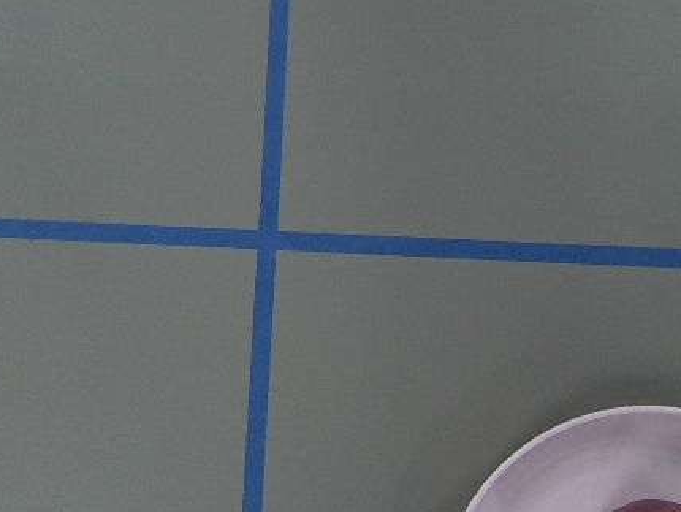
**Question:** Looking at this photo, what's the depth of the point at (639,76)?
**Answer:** 38.4 cm

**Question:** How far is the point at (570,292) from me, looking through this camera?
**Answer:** 37.5 cm

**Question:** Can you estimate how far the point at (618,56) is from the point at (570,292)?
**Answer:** 12.6 cm

